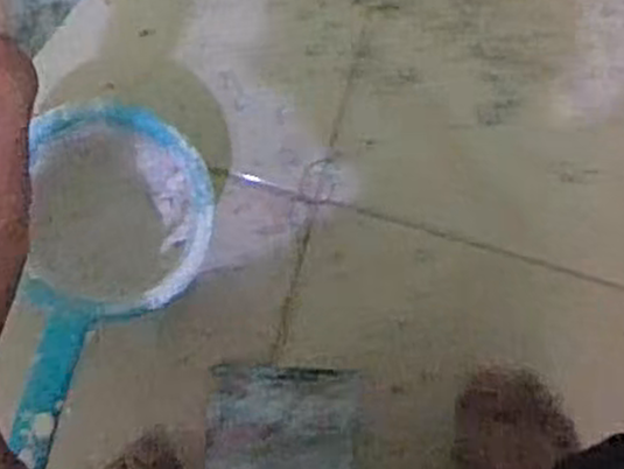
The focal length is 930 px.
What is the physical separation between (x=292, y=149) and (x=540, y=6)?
24.5 centimetres

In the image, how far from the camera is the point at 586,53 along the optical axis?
79.0 centimetres

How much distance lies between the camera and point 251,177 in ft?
2.470

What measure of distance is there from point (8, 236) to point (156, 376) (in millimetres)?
486

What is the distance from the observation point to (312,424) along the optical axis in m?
0.749

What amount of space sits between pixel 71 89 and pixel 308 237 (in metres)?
0.222

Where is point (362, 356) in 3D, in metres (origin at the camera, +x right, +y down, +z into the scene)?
(0.040, 0.099, 0.755)

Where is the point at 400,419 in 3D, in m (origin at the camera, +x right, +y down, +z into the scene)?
(0.071, 0.147, 0.746)

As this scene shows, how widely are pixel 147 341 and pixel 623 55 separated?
45.8 centimetres

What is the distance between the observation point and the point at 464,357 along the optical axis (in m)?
0.745

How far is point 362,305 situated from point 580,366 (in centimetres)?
17.6

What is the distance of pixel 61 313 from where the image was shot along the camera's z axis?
1.993ft

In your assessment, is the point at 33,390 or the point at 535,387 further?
the point at 535,387

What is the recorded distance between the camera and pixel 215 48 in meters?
0.747

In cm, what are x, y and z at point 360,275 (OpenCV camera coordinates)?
(4.0, 3.4, 75.9)

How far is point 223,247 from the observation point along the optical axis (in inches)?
29.59

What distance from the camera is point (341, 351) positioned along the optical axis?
756 millimetres

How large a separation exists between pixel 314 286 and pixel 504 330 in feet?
0.509

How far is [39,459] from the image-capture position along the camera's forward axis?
1.972 ft

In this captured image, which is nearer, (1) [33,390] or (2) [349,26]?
(1) [33,390]

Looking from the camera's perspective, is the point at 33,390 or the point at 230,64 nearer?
the point at 33,390
